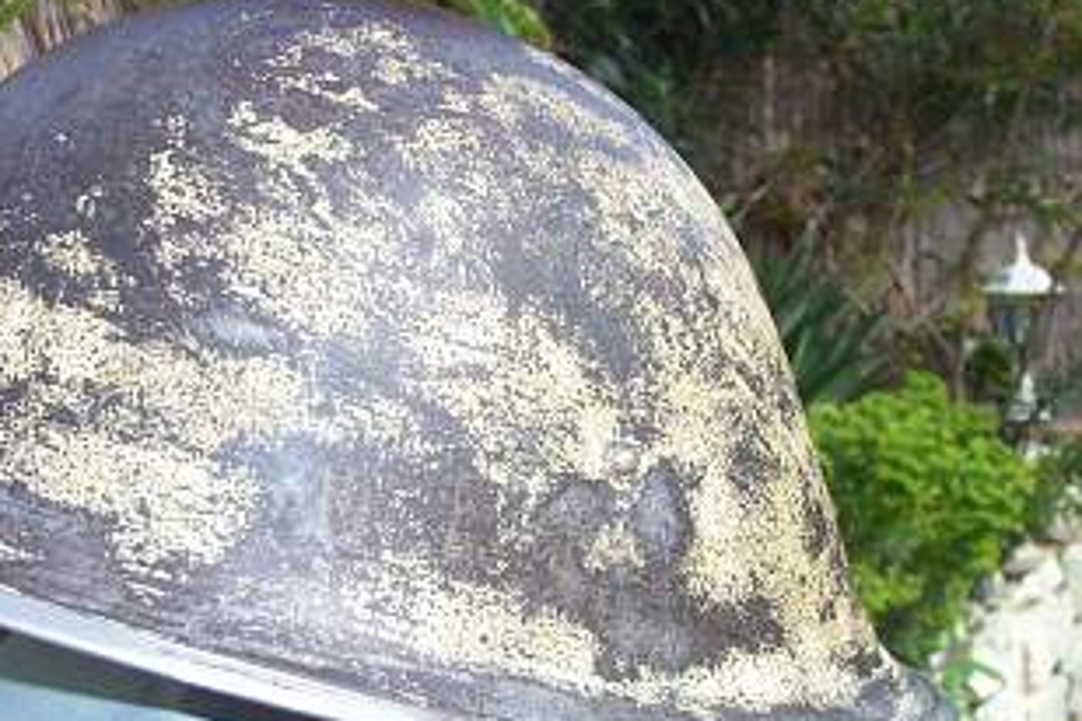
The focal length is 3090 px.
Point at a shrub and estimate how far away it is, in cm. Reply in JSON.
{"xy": [922, 502], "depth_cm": 373.9}
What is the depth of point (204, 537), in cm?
188.4
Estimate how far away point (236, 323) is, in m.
1.899
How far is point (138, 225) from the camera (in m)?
1.914
